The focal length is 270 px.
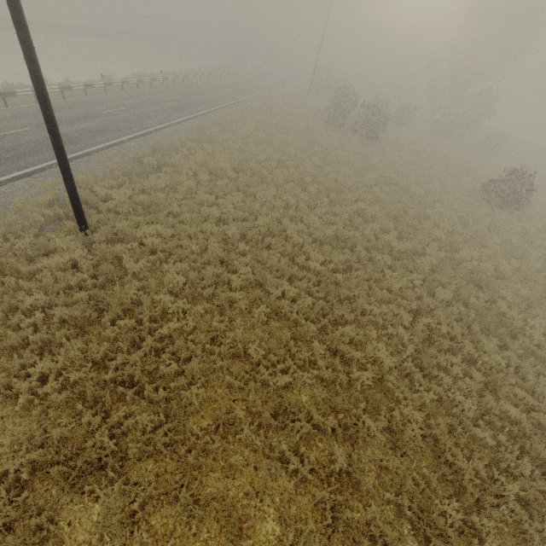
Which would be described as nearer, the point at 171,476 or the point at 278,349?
the point at 171,476

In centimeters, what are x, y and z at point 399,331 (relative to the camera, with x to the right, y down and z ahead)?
(396, 183, 853)

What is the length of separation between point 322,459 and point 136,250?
7.92 m

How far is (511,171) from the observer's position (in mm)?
17625

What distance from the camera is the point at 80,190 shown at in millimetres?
10625

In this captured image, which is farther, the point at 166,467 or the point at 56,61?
the point at 56,61

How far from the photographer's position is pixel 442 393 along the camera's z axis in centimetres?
725

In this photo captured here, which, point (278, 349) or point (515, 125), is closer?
point (278, 349)

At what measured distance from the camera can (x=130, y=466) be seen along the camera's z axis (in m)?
5.22

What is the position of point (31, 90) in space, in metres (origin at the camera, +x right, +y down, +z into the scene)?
(-15.16, -11.47, 17.11)

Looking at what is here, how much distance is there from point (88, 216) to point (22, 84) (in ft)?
62.2

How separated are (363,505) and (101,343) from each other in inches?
272

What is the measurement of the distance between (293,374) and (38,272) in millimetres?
8023

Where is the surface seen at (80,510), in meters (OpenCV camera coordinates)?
(-3.28, 4.06, 4.66)

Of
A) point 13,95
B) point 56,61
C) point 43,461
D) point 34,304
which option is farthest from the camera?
point 56,61

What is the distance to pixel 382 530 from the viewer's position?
197 inches

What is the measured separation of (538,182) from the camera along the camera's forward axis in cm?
2594

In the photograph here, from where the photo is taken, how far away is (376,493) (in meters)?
5.12

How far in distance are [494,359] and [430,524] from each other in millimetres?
5284

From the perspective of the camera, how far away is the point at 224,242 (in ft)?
35.1

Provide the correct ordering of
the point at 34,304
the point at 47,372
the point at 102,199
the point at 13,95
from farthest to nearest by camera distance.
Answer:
the point at 13,95, the point at 102,199, the point at 34,304, the point at 47,372
